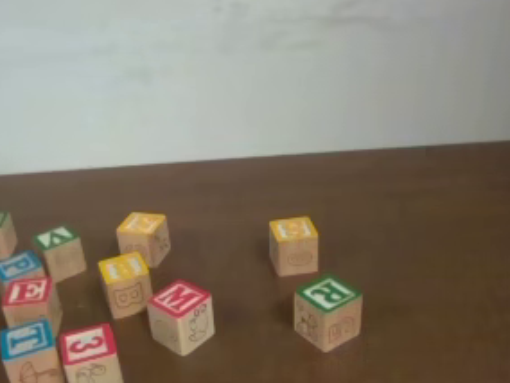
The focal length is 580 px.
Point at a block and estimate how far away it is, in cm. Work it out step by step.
Position in the image: (329, 301)
Edges: (297, 328), (361, 296)
Apparent size = √((361 - 297)² + (328 - 296)²) = 72 px
Actual size ≈ 4.4 cm
Depth = focal length · actual size / apparent size = 580 · 4.4 / 72 = 35.4 cm
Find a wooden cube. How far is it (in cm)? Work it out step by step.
Position in the image: (182, 320)
Edges: (157, 341), (207, 291)
Apparent size = √((207 - 157)² + (341 - 291)²) = 71 px
Actual size ≈ 4.5 cm
Depth = focal length · actual size / apparent size = 580 · 4.5 / 71 = 36.8 cm
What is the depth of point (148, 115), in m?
0.607
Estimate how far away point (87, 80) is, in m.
0.592
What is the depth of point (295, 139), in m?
0.614
